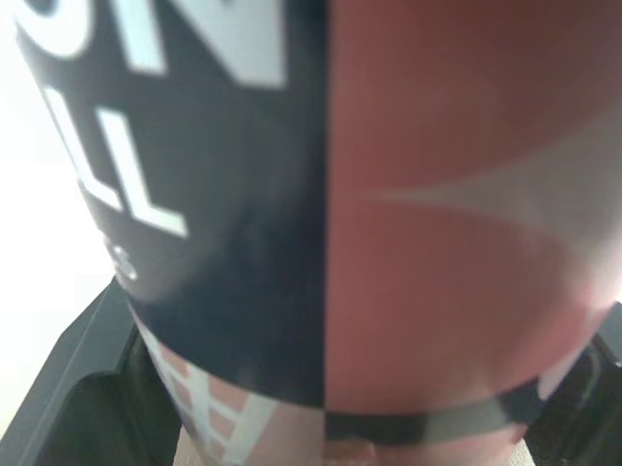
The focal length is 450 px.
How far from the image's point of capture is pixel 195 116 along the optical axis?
0.034 m

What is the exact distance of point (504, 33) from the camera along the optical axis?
30mm

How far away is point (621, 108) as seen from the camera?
0.115 feet

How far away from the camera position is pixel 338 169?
3.4cm

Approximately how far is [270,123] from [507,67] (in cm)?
1.7

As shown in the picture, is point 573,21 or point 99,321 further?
point 99,321

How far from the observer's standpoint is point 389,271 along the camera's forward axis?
39 mm

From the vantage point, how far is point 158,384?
0.213 ft

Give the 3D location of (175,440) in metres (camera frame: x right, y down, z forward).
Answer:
(-0.021, 0.032, 0.070)

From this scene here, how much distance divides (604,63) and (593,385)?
1.84 inches

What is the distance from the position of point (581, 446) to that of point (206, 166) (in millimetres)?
65

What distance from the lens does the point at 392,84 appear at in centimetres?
3.1

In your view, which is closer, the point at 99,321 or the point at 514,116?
the point at 514,116

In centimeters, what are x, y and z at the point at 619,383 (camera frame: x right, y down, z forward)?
(4.0, 2.0, 6.0)

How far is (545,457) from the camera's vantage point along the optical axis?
0.069m

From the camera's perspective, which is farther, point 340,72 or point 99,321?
point 99,321

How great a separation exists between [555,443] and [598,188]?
0.152 ft

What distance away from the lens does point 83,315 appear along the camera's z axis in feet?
0.211

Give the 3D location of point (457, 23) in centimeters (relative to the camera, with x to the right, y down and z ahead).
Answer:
(1.0, -1.4, 2.9)
